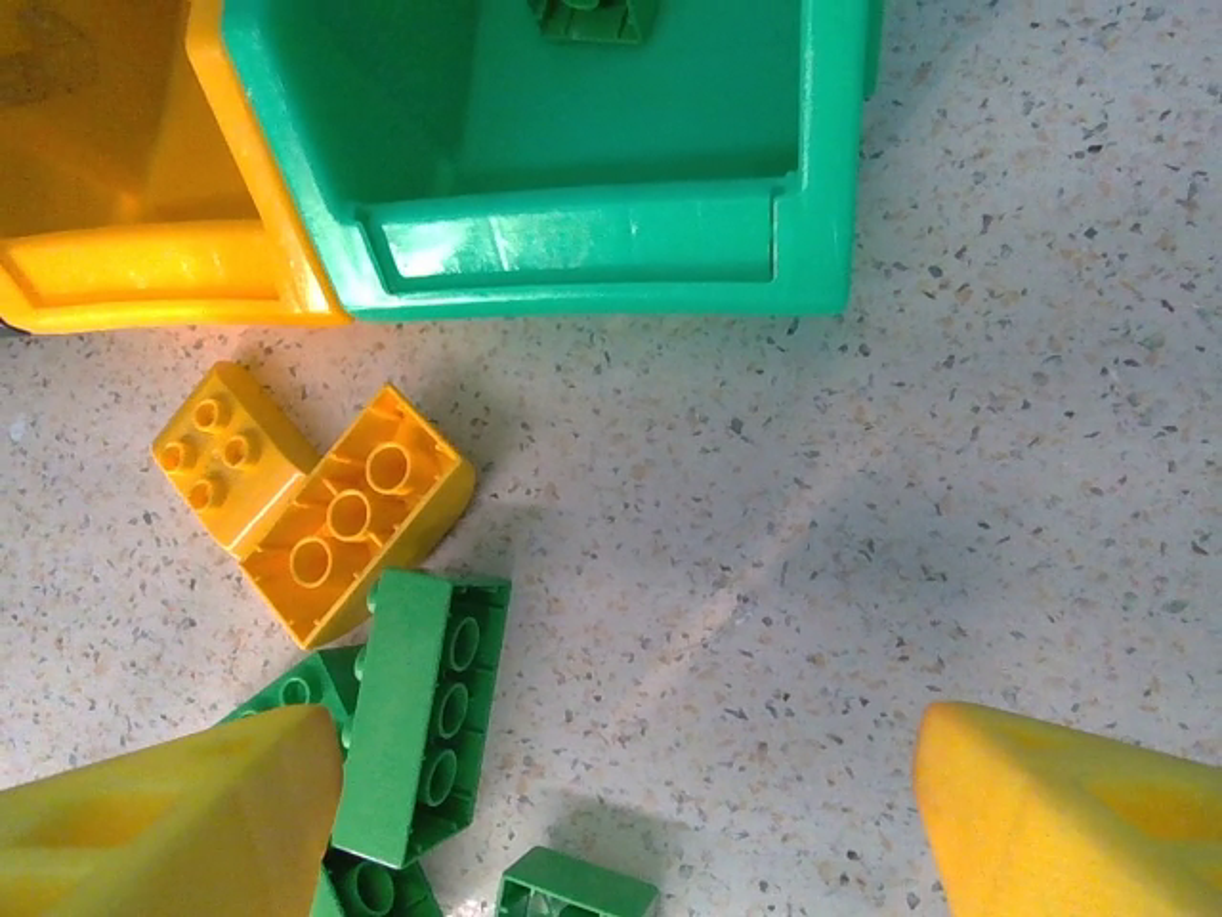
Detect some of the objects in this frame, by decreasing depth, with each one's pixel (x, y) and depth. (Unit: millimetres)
yellow plastic bin: [125, 201]; 246 mm
yellow toy brick: [230, 451]; 204 mm
green plastic bin: [436, 157]; 204 mm
green toy brick: [329, 679]; 188 mm
yellow toy brick: [390, 490]; 188 mm
green toy brick: [432, 658]; 166 mm

